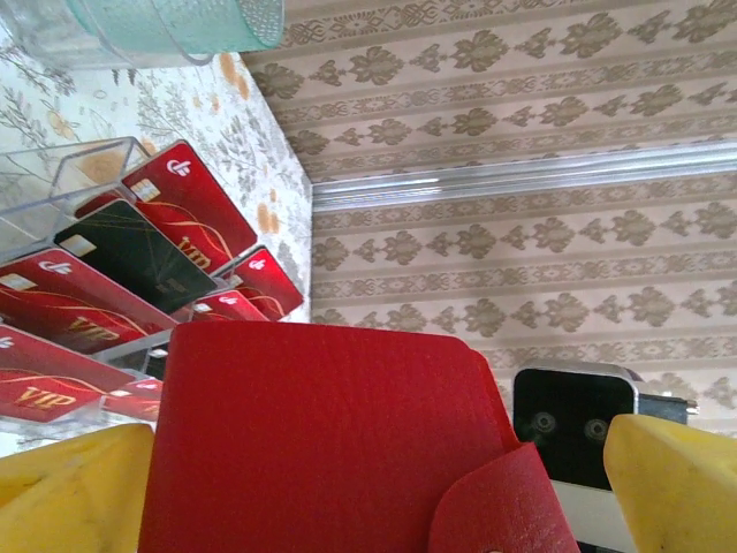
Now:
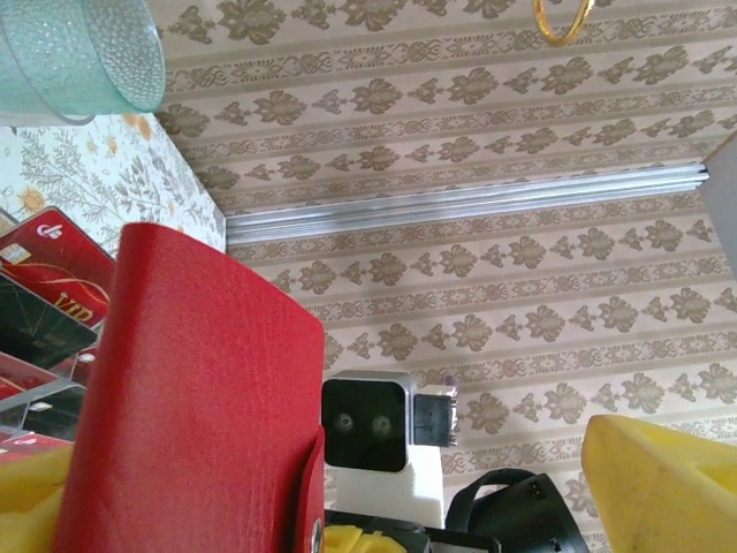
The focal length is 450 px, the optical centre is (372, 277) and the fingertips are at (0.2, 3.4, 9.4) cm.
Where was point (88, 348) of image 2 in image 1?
[205, 297]
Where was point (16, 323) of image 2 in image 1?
[143, 264]
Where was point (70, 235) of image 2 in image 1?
[197, 174]
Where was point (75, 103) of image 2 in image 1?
[199, 37]
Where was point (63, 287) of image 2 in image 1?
[186, 231]
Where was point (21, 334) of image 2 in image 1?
[146, 277]
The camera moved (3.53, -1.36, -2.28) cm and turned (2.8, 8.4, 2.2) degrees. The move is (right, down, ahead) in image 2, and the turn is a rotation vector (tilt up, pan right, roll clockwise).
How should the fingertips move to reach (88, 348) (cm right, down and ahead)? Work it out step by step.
Same point in image 1: (205, 297)
Lens distortion: small, but the shift is too small to rely on once the turn is undone
Depth ≈ 26.5 cm
Right of the camera ≈ -17.0 cm
Down from the camera ≈ 4.2 cm
Offset = (right, down, depth) - fingertips = (-17.0, 4.2, 26.5) - (0.2, 3.4, 9.4) = (-17.2, 0.8, 17.1) cm
Is that point where the fingertips would close? no
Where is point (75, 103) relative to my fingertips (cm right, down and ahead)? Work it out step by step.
Same point in image 1: (199, 37)
Lens distortion: small
Corrected for the turn = (199, 37) rotated by (-2.8, -8.4, -2.2) degrees = (114, 57)
Disparity in y = 57 - 103 = -46 px
Pixels from centre = 57 - 277 = -220 px
Depth = (focal length · move down - pixels from centre · move ahead) / disparity = (450 · (-1.36) - (-220) · (-2.28)) / (-46) = (-612 - 501.6) / (-46) = -1113.6 / (-46) = 24.2 cm
Right of the camera ≈ -16.2 cm
Down from the camera ≈ -9.5 cm
Offset = (right, down, depth) - fingertips = (-16.2, -9.5, 24.2) - (0.2, 3.4, 9.4) = (-16.4, -12.9, 14.8) cm
Is that point where the fingertips would close? no
